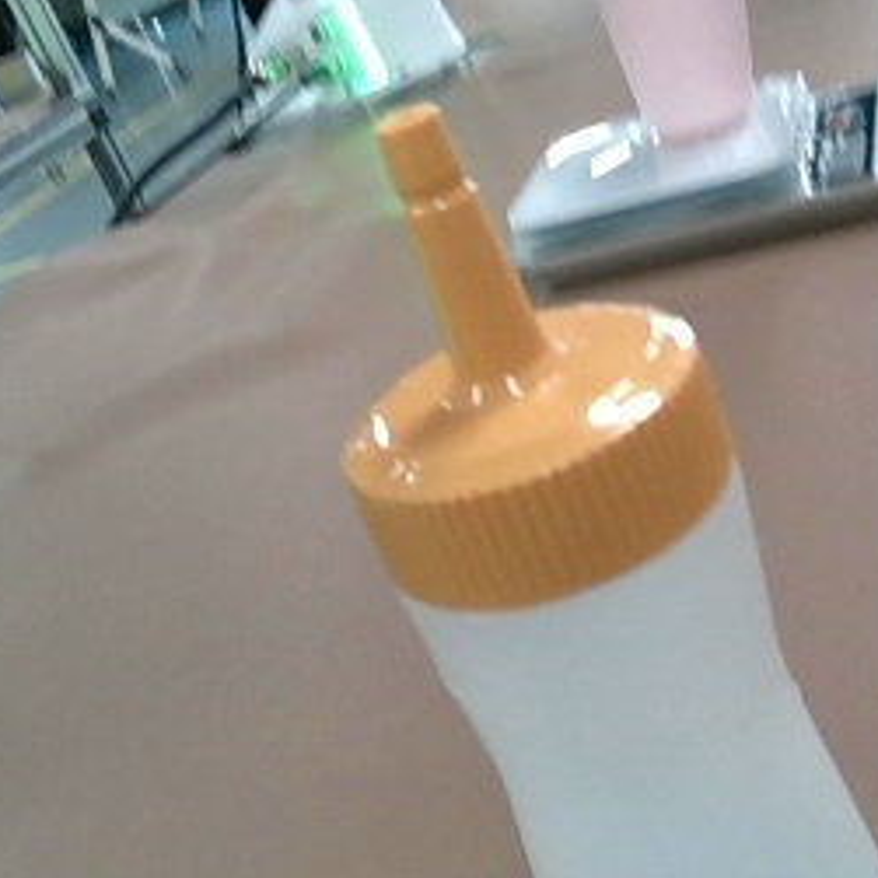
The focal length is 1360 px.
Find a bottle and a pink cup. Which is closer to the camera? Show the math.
Bottle: pixel (547, 491), depth ≈ 17.0 cm
Pink cup: pixel (673, 1), depth ≈ 64.5 cm
Comparison: 17.0 < 64.5
Closer: bottle
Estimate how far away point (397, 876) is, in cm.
35.0
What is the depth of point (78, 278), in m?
1.02
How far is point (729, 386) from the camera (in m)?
0.53
